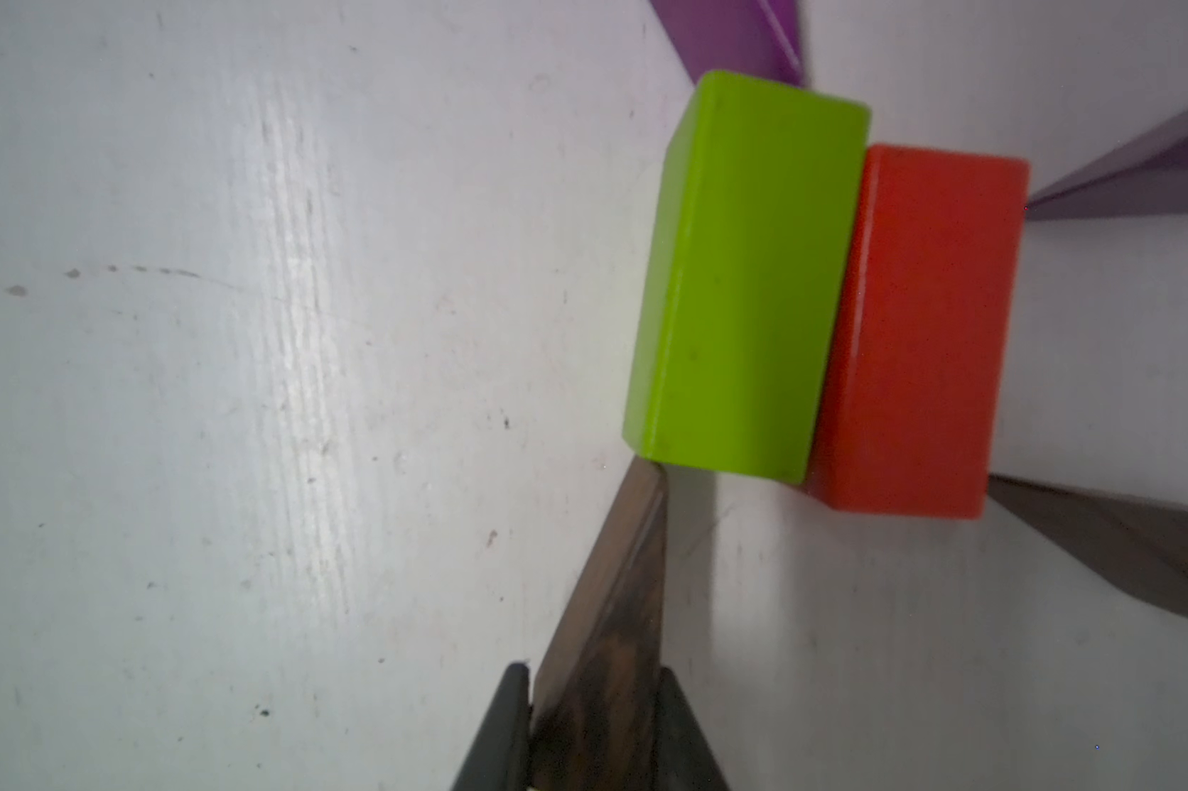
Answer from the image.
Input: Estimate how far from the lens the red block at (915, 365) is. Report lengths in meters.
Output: Maybe 0.087 m.
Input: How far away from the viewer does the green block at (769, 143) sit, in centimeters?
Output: The camera is 8.3 cm from the green block at (769, 143).
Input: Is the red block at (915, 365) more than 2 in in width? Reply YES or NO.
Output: NO.
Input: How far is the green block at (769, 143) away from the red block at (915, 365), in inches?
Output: The distance is about 1.8 in.
